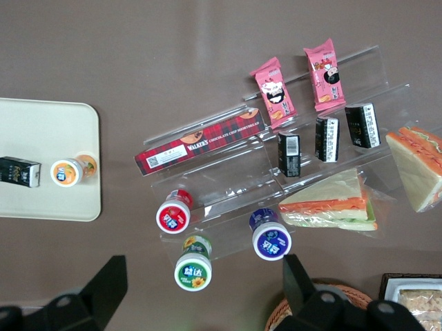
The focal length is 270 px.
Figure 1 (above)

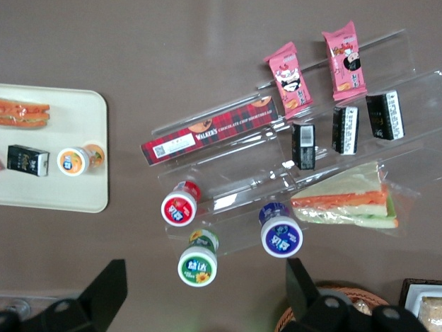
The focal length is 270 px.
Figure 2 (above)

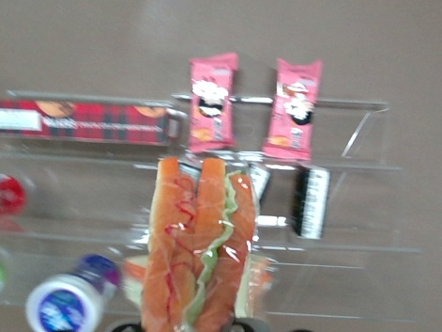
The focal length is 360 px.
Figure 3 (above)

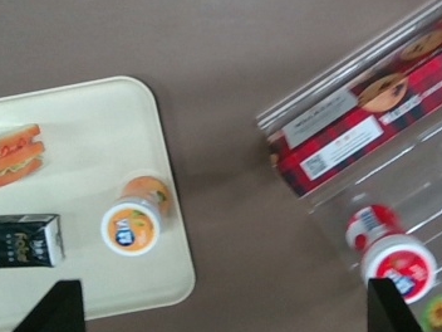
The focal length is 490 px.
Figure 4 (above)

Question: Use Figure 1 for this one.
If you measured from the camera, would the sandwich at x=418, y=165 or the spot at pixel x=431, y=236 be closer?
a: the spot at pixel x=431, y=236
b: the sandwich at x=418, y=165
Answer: b

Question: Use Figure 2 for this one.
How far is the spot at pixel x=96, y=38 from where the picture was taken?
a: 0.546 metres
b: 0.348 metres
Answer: a

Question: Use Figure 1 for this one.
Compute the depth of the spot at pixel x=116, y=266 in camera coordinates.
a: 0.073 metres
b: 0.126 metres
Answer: b

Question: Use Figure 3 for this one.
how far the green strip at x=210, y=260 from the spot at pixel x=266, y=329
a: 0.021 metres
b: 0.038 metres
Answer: b

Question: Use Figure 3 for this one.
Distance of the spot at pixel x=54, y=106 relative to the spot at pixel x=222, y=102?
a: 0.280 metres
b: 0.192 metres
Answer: b

